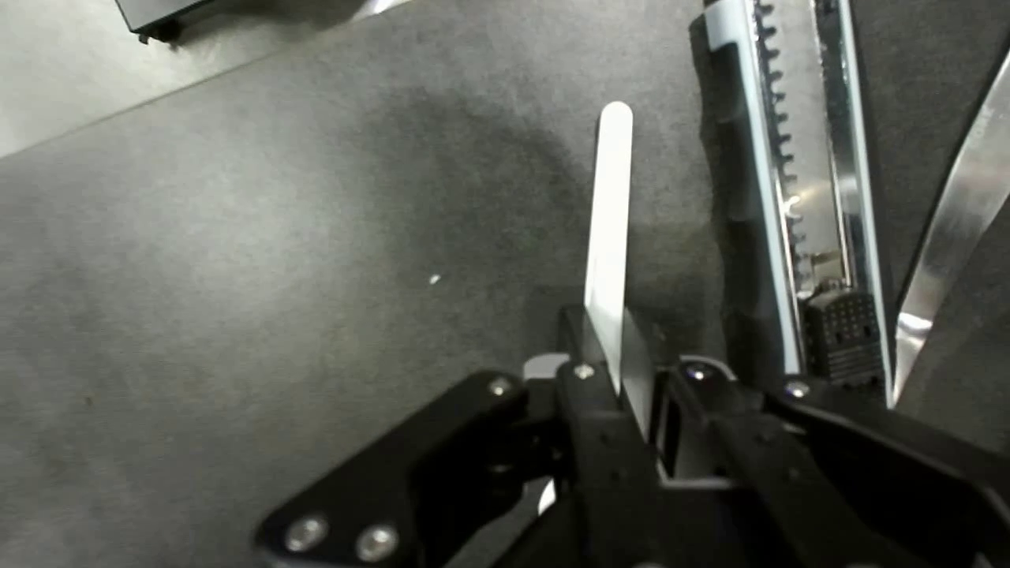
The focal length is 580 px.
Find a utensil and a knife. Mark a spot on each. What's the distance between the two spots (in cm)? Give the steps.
Utensil: pixel (610, 181), depth ≈ 15.9 cm
Knife: pixel (962, 197), depth ≈ 16.0 cm
Offset across the image ≈ 9.7 cm
Depth offset = 16.0 − 15.9 = 0.1 cm
Straight-line distance = √(offset across the image² + depth offset²) = √(9.7² + 0.1²) = 9.7 cm
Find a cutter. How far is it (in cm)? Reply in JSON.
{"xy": [812, 181], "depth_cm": 14.1}
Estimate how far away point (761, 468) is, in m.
0.090
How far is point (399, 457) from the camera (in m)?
0.097
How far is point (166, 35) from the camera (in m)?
0.938
